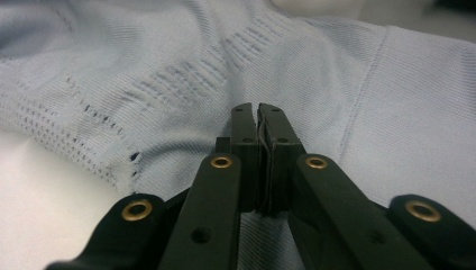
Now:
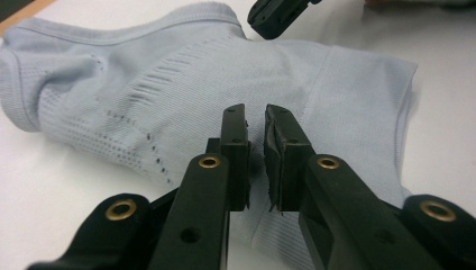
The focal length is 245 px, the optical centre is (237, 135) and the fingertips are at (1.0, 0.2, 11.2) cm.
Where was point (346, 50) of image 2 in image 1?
[408, 33]
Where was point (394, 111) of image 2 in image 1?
[471, 117]
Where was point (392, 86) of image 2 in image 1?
[471, 84]
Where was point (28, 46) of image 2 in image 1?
out of view
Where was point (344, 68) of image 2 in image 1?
[405, 62]
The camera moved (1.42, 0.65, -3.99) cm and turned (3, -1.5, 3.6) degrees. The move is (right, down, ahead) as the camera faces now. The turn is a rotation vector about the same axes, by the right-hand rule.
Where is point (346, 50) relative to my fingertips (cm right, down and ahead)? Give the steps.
Match in image 1: (408, 33)
Lens distortion: small
With the camera's turn undone = (408, 33) rotated by (-3, 1.5, -3.6) degrees = (408, 35)
Parallax in x = 408 - 346 = 62 px
Pixels from centre = 408 - 237 = 171 px
Depth = (focal length × move right - pixels from centre × move ahead) / parallax = (245 × 1.42 - 171 × (-3.99)) / 62 = (347.9 - (-682.29)) / 62 = 1030.19 / 62 = 16.6 cm
Right of the camera = (x - centre x) × depth / focal length = (346 - 237) × 16.6 / 245 = 7.4 cm
Down from the camera = (y - centre y) × depth / focal length = (50 - 135) × 16.6 / 245 = -5.8 cm
From the fingertips = (right, down, depth) - fingertips = (7.4, -5.8, 16.6) - (1.0, 0.2, 11.2) = (6.4, -6.0, 5.4) cm
If I closed now, would that point be between the fingertips? no
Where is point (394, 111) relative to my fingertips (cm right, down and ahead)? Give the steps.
Match in image 1: (471, 117)
Lens distortion: small
With the camera's turn undone = (471, 117) rotated by (-3, 1.5, -3.6) degrees = (481, 114)
Parallax in x = 481 - 394 = 87 px
Pixels from centre = 481 - 237 = 244 px
Depth = (focal length × move right - pixels from centre × move ahead) / parallax = (245 × 1.42 - 244 × (-3.99)) / 87 = (347.9 - (-973.56)) / 87 = 1321.46 / 87 = 15.2 cm
Right of the camera = (x - centre x) × depth / focal length = (394 - 237) × 15.2 / 245 = 9.7 cm
Down from the camera = (y - centre y) × depth / focal length = (111 - 135) × 15.2 / 245 = -1.5 cm
From the fingertips = (right, down, depth) - fingertips = (9.7, -1.5, 15.2) - (1.0, 0.2, 11.2) = (8.7, -1.7, 4.0) cm
If I closed now, would that point be between the fingertips? no
